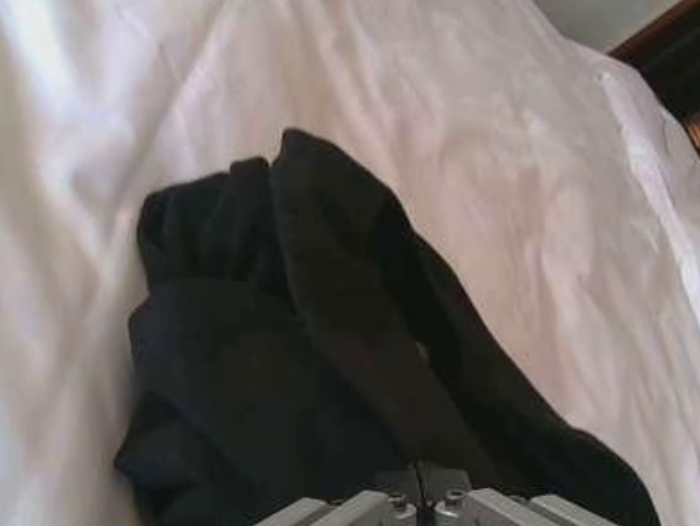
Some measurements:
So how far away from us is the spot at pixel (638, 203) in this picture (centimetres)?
115.4 cm
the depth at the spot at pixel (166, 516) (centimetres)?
23.6 cm
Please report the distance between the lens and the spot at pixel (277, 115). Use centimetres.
43.6 cm
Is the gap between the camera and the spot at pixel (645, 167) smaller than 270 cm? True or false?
true
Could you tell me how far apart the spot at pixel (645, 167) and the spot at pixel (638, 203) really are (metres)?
0.219 m
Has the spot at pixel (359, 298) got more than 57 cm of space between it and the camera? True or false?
false
